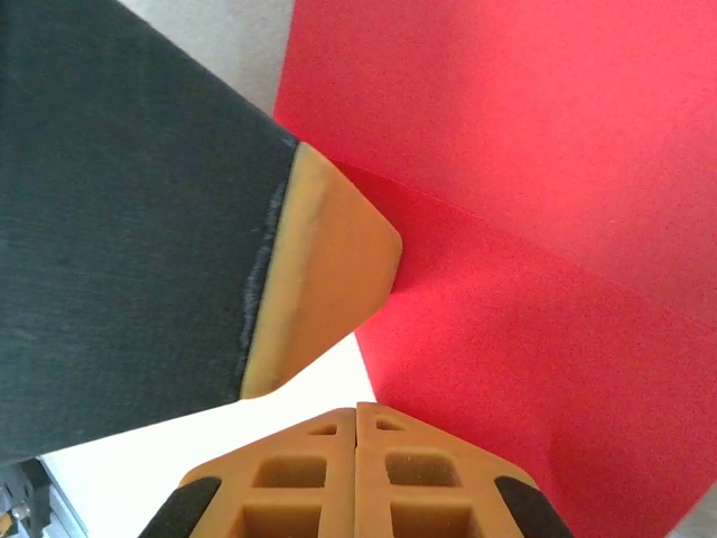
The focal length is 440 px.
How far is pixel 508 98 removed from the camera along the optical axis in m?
0.074

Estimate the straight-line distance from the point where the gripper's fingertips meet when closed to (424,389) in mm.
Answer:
16

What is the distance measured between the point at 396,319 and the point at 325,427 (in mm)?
27

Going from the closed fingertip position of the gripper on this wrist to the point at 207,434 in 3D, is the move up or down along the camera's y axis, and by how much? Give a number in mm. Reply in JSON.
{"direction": "down", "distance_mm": 25}

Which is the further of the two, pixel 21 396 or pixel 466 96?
pixel 466 96

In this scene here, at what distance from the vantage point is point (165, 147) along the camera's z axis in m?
0.050

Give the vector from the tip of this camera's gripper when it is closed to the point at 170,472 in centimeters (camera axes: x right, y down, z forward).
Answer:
(-7.6, 5.0, 8.5)

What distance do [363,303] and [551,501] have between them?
0.051 metres

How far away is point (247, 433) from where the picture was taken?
14.0 cm

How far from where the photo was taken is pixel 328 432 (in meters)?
0.081

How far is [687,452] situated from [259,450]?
6.7 centimetres

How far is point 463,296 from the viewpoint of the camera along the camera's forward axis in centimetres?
8.5

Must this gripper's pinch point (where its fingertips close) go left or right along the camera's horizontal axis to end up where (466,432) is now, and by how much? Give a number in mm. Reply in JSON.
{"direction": "right", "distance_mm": 22}

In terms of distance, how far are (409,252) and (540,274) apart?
0.085ft

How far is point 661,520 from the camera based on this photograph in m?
0.071

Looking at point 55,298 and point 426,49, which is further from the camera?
point 426,49

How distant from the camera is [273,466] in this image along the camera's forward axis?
72 millimetres

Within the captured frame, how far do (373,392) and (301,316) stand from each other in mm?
50

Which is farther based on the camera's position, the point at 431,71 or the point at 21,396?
the point at 431,71

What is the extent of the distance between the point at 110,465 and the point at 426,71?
237 millimetres

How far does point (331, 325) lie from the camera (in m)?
0.071

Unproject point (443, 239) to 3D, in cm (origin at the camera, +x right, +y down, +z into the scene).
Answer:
(1.7, -0.5, 8.6)

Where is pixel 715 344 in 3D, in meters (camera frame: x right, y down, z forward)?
(0.052, 0.011, 0.063)

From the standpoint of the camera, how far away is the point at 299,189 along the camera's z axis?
57 millimetres

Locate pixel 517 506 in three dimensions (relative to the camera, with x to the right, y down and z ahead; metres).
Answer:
(0.021, 0.031, 0.057)
